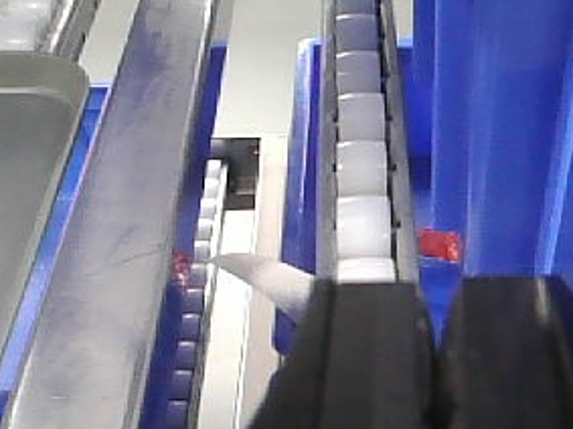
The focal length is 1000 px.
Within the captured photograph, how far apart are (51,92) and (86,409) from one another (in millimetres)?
202

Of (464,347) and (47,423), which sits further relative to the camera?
(47,423)

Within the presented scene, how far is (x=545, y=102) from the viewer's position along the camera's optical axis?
29.3 centimetres

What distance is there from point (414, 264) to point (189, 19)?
157 mm

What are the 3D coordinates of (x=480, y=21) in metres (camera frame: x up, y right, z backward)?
(0.055, 0.055, -0.280)

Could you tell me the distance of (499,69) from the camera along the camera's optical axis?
0.287 m

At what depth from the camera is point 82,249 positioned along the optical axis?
1.142 ft

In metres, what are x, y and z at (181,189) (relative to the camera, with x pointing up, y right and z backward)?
(0.010, -0.038, -0.374)

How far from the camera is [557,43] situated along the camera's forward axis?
279 millimetres

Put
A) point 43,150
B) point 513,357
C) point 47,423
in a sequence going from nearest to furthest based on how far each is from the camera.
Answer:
point 513,357 < point 47,423 < point 43,150

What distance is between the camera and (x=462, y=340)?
0.318 feet

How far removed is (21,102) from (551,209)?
24.8 centimetres

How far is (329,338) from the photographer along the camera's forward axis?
0.332ft

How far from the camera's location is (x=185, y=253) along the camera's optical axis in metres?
0.368

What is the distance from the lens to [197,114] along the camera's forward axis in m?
0.413

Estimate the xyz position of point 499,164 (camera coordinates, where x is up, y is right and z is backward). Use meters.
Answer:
(0.015, 0.067, -0.315)

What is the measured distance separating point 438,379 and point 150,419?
23.2cm

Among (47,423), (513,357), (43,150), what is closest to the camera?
(513,357)

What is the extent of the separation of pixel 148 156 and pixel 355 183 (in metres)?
0.100

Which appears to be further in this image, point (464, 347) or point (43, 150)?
point (43, 150)

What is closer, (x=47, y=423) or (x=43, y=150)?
(x=47, y=423)

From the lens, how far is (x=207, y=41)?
1.491 feet
